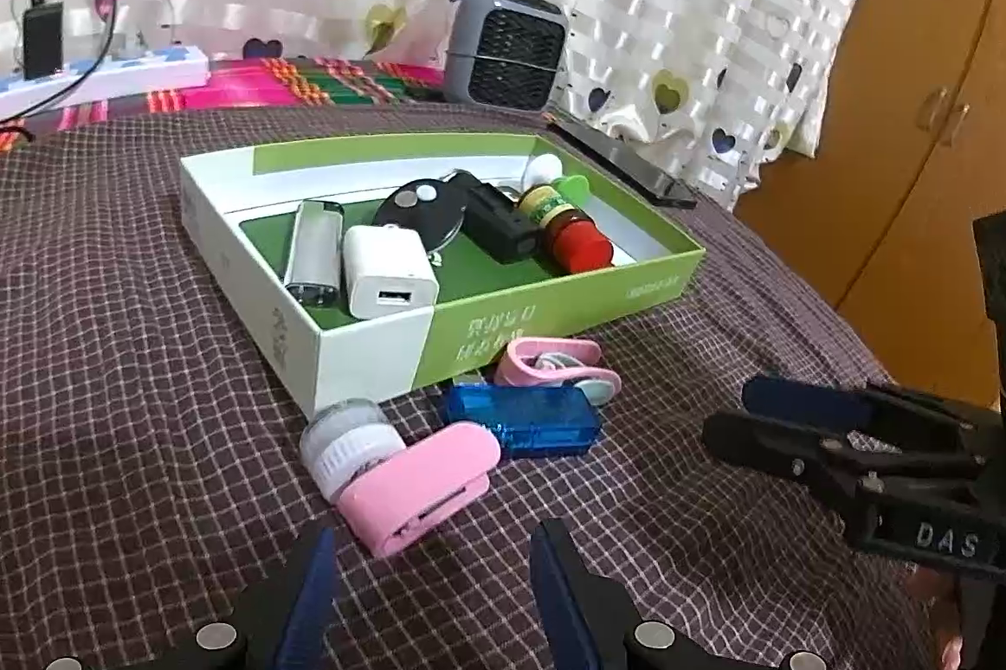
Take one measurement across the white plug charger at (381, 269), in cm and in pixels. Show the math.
True size ≈ 3.3 cm
Endpoints: (344, 274), (430, 264)
Size in pixels = √((430 − 344)² + (274 − 264)²) = 87 px
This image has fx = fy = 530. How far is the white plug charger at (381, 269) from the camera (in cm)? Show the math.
Depth = focal length × true size ÷ size in pixels = 530 × 3.3 ÷ 87 = 20.1 cm
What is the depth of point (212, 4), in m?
0.399
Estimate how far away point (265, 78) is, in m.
0.422
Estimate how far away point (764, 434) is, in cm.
15.3
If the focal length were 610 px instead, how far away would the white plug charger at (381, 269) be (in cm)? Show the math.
Depth = focal length × true size ÷ size in pixels = 610 × 3.3 ÷ 87 = 23.1 cm
